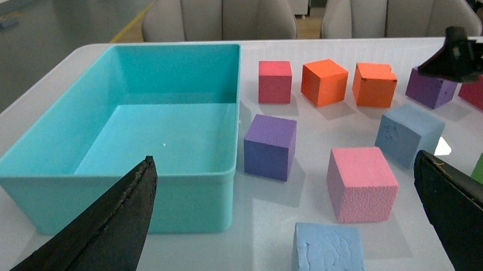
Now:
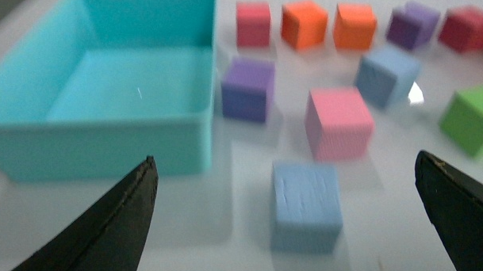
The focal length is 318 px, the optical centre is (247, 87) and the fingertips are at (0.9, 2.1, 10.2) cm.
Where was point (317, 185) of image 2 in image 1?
[341, 250]
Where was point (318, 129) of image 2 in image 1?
[341, 189]
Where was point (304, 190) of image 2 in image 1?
[327, 255]
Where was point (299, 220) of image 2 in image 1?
out of view
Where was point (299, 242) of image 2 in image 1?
out of view
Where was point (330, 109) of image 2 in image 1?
[352, 169]
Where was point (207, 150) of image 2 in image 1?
[228, 208]
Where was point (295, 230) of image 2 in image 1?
out of view
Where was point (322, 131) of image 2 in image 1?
[345, 191]
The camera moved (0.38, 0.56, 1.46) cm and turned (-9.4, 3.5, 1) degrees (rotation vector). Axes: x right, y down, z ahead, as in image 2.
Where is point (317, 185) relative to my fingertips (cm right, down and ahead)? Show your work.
Same point in image 1: (341, 250)
Lens distortion: small
Corrected for the turn = (341, 250) rotated by (9.4, -3.5, -1) degrees = (317, 185)
Shift in x = 317 − 317 = 0 px, too small to triangulate
Depth ≈ 28.3 cm
Right of the camera = (x − centre x) × depth / focal length = (317 − 247) × 28.3 / 318 = 6.2 cm
Down from the camera = (y − centre y) × depth / focal length = (185 − 87) × 28.3 / 318 = 8.7 cm
From the fingertips = (right, down, depth) − fingertips = (6.2, 8.7, 28.3) − (0.9, 2.1, 10.2) = (5.3, 6.6, 18.1) cm
Between the fingers? no
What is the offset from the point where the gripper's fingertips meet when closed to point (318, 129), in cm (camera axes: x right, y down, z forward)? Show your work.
Same point in image 1: (341, 189)
Lens distortion: small
Corrected for the turn = (341, 189) rotated by (9.4, -3.5, -1) degrees = (318, 131)
Shift in y = 131 − 129 = 2 px, too small to triangulate
Depth ≈ 35.1 cm
Right of the camera = (x − centre x) × depth / focal length = (318 − 247) × 35.1 / 318 = 7.8 cm
Down from the camera = (y − centre y) × depth / focal length = (129 − 87) × 35.1 / 318 = 4.6 cm
From the fingertips = (right, down, depth) − fingertips = (7.8, 4.6, 35.1) − (0.9, 2.1, 10.2) = (6.9, 2.5, 24.9) cm
Between the fingers? no
